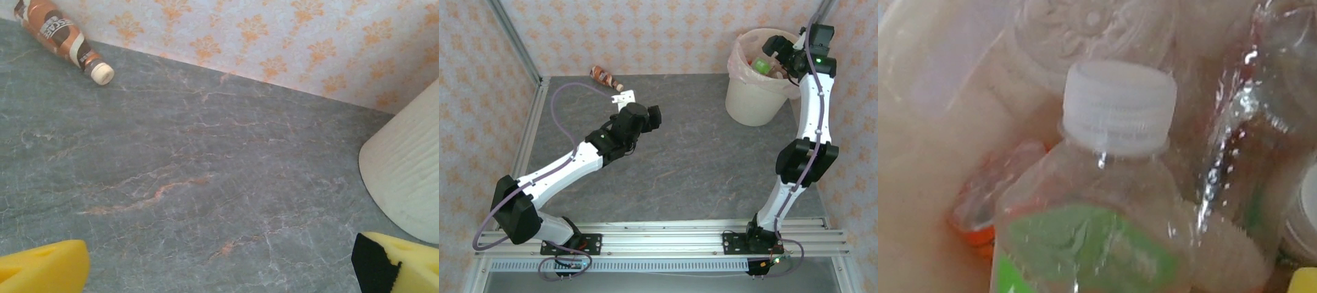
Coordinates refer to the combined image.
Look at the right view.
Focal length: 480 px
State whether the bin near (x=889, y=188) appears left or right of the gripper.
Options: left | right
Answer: left
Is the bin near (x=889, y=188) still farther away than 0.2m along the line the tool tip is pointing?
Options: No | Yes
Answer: No
